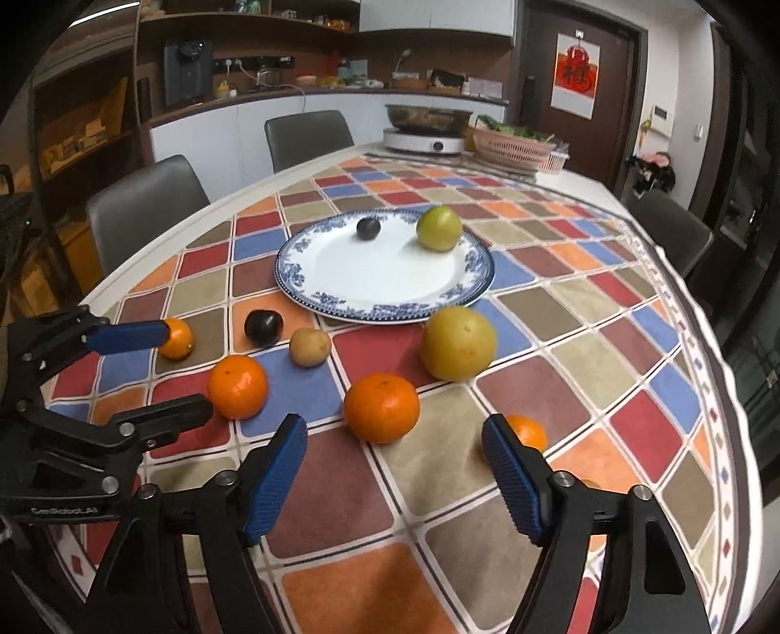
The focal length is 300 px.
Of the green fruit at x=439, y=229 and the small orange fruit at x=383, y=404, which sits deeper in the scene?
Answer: green fruit
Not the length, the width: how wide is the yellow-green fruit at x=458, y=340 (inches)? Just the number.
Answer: 1.8
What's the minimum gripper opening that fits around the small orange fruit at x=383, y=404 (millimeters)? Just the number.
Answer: 40
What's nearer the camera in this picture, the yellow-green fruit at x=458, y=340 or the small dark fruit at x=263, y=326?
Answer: yellow-green fruit
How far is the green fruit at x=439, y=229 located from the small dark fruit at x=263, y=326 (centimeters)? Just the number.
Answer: 19.4
